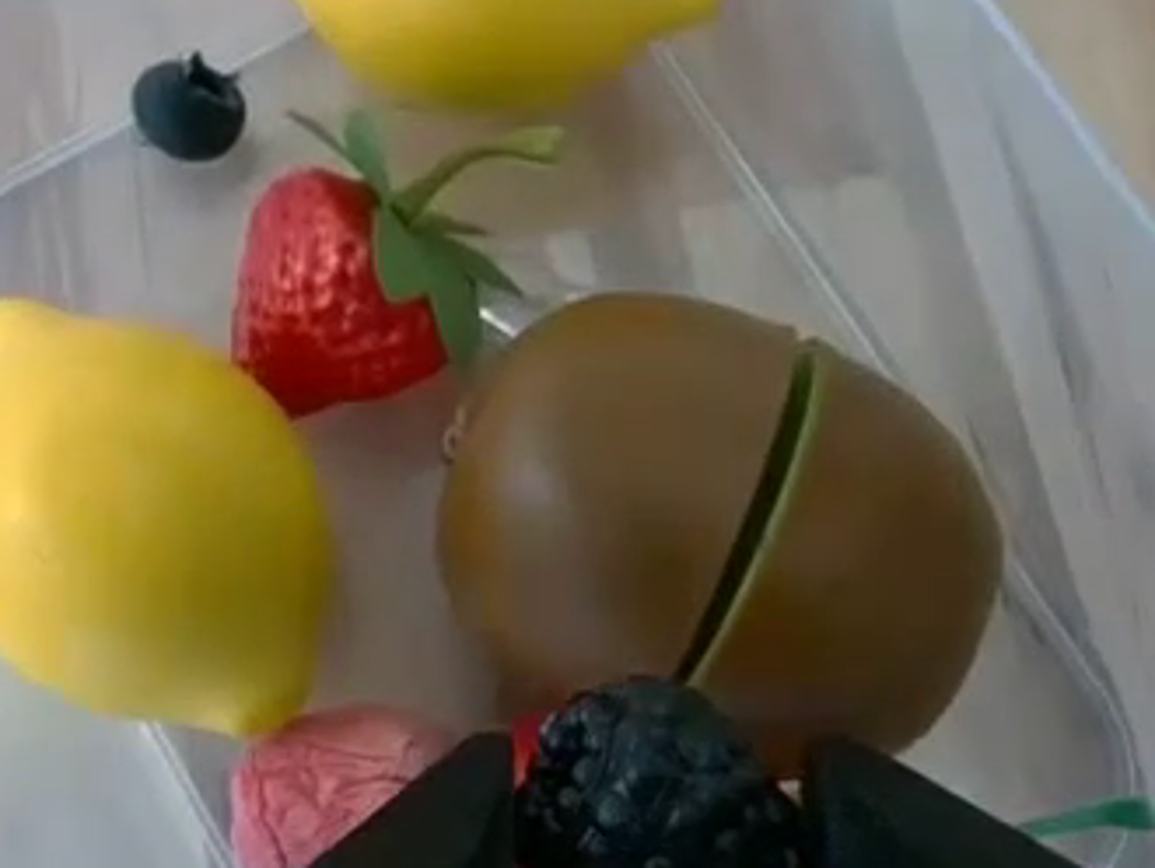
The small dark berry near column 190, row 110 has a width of 1.5 centimetres.
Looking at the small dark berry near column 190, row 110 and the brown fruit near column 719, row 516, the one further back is the small dark berry.
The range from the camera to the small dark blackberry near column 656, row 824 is 9.5 centimetres.
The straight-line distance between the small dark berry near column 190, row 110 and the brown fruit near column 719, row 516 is 10.2 centimetres.
